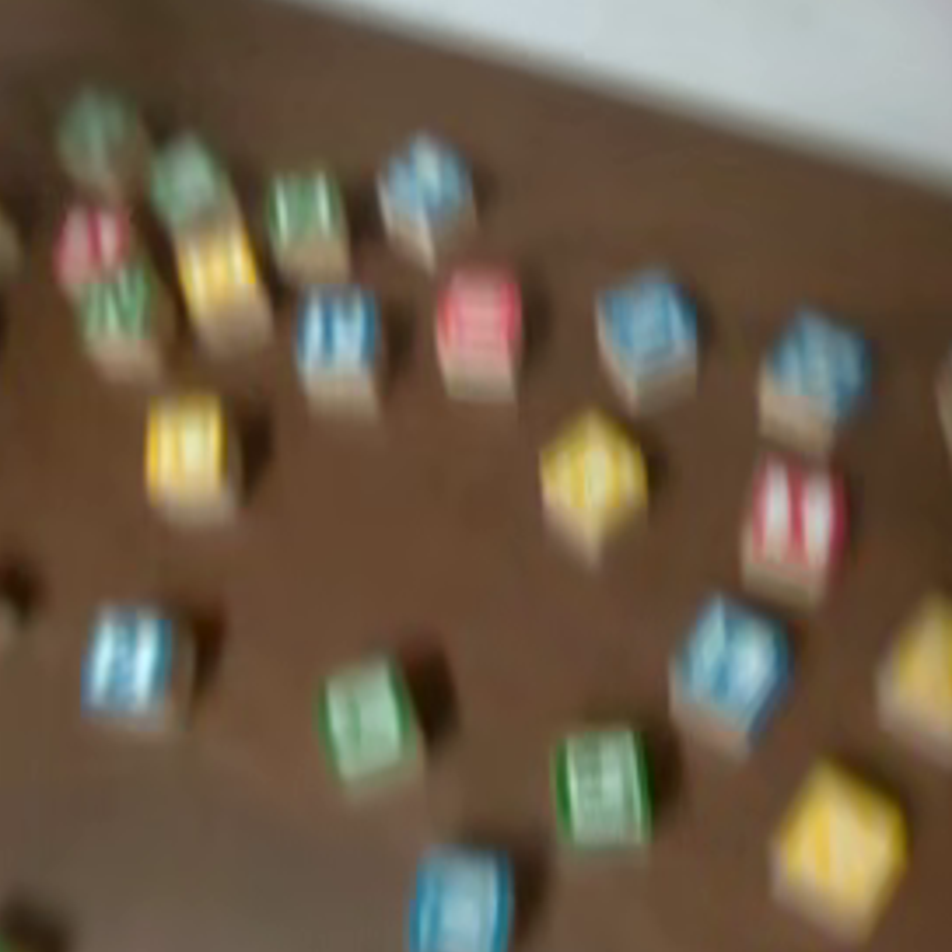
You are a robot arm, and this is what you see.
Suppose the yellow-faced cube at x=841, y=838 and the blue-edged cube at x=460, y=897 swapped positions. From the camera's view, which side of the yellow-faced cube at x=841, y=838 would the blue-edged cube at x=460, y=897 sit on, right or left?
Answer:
Right
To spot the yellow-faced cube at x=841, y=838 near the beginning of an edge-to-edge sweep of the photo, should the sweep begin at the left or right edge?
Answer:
Right
